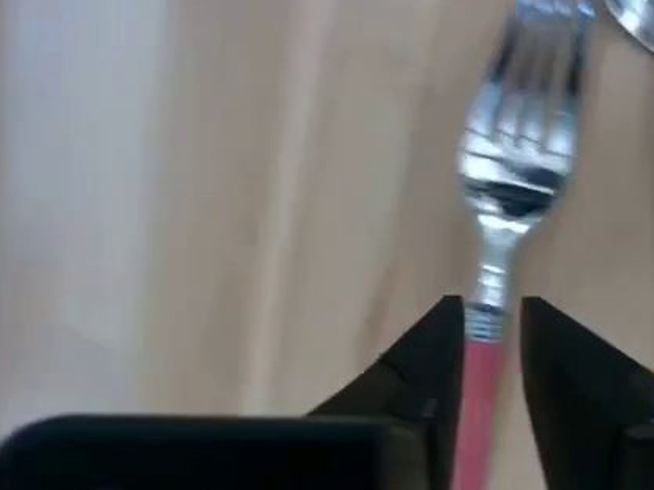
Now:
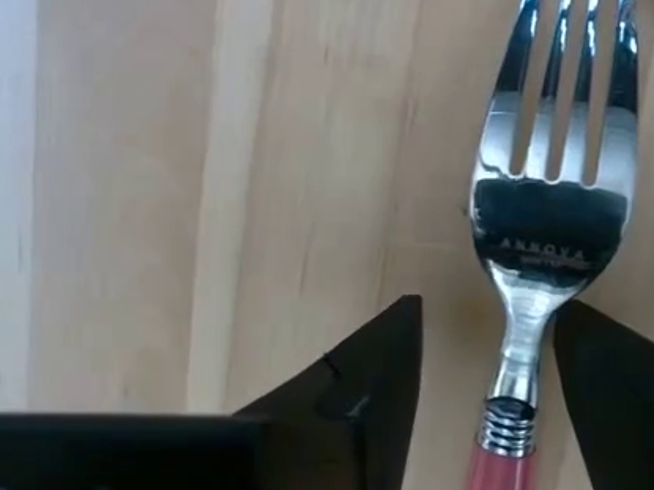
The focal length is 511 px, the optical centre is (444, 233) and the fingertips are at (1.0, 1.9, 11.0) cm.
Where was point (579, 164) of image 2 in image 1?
[539, 140]
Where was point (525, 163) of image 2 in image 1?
[498, 135]
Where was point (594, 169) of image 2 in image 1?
[550, 144]
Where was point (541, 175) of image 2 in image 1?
[510, 142]
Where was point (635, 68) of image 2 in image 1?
[580, 68]
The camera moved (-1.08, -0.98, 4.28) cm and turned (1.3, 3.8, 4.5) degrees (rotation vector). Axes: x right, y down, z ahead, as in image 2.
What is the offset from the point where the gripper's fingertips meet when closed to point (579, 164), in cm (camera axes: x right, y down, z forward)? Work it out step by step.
Same point in image 1: (539, 140)
Lens distortion: small
With the camera's turn undone = (539, 140) rotated by (-1.3, -3.8, -4.5) degrees = (497, 147)
Disparity in x = 497 - 579 = -82 px
Pixels from centre = 497 - 444 = 53 px
Depth = (focal length × move right - pixels from centre × move ahead) / disparity = (511 × (-1.08) - 53 × 4.28) / (-82) = (-551.88 - 226.84) / (-82) = -778.72 / (-82) = 9.5 cm
Right of the camera = (x - centre x) × depth / focal length = (579 - 444) × 9.5 / 511 = 2.5 cm
Down from the camera = (y - centre y) × depth / focal length = (164 - 233) × 9.5 / 511 = -1.3 cm
Offset = (right, down, depth) - fingertips = (2.5, -1.3, 9.5) - (1.0, 1.9, 11.0) = (1.5, -3.2, -1.5) cm
Between the fingers? no
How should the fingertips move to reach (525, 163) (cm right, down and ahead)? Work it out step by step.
Same point in image 1: (498, 135)
Lens distortion: small
With the camera's turn undone = (498, 135) rotated by (-1.3, -3.8, -4.5) degrees = (456, 145)
Disparity in x = 456 - 525 = -69 px
Pixels from centre = 456 - 444 = 12 px
Depth = (focal length × move right - pixels from centre × move ahead) / disparity = (511 × (-1.08) - 12 × 4.28) / (-69) = (-551.88 - 51.36) / (-69) = -603.24 / (-69) = 8.7 cm
Right of the camera = (x - centre x) × depth / focal length = (525 - 444) × 8.7 / 511 = 1.4 cm
Down from the camera = (y - centre y) × depth / focal length = (163 - 233) × 8.7 / 511 = -1.2 cm
Offset = (right, down, depth) - fingertips = (1.4, -1.2, 8.7) - (1.0, 1.9, 11.0) = (0.4, -3.1, -2.3) cm
Between the fingers? no
